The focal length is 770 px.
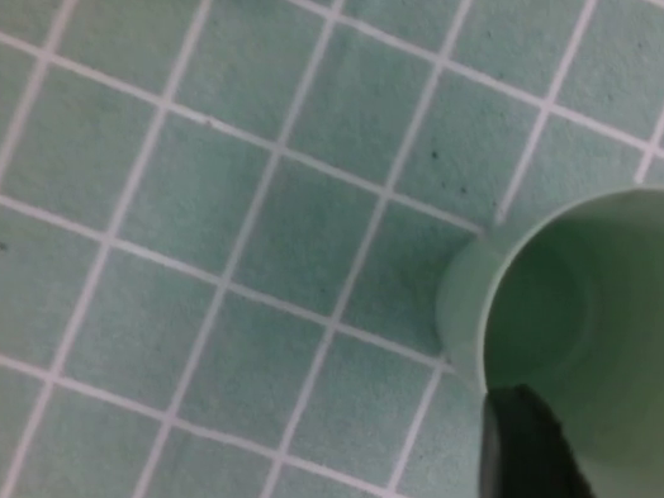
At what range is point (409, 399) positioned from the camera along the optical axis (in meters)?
0.254

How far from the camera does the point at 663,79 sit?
0.257 meters

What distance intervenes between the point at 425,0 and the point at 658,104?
8.5 cm

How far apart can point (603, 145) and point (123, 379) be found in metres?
0.173

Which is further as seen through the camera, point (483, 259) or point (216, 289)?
point (216, 289)

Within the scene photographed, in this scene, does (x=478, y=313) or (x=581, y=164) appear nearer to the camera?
(x=478, y=313)

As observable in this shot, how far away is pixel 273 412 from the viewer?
0.818ft

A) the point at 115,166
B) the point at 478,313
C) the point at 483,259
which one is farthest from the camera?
the point at 115,166

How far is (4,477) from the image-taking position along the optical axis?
0.799 ft

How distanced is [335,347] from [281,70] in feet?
0.298

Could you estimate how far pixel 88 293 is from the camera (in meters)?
0.242

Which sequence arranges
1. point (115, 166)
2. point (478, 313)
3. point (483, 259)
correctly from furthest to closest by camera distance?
1. point (115, 166)
2. point (483, 259)
3. point (478, 313)

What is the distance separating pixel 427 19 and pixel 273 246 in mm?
88

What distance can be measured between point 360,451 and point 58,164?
0.132 metres

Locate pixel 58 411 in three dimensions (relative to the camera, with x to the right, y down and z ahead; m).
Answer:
(-0.085, 0.051, 0.243)

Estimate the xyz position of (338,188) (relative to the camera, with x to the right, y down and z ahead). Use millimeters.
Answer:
(2, -20, 248)

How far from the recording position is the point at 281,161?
0.808 ft

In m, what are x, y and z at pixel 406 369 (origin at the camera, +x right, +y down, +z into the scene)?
(0.024, 0.040, 0.253)

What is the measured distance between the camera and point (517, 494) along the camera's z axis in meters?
0.081

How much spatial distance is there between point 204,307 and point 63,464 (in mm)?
66

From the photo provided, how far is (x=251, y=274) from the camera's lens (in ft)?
0.809

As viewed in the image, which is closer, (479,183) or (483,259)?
(483,259)

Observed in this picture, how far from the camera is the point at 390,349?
0.252 meters
